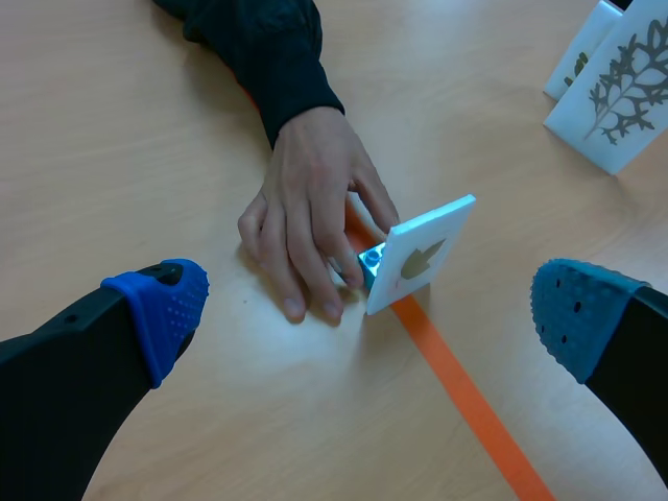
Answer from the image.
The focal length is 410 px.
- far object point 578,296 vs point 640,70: Point 640,70.
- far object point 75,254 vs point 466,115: Point 466,115.
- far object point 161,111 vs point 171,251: Point 161,111.
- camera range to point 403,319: 0.290 m.
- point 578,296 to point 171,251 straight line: 0.266 m.
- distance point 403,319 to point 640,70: 0.292 m.
